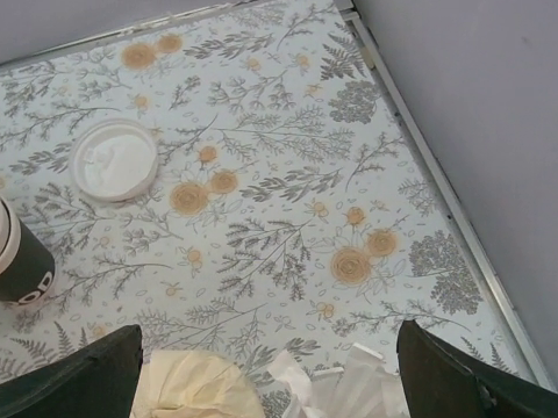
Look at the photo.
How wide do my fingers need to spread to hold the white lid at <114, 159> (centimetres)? 9.1
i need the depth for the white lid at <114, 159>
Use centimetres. 48.2
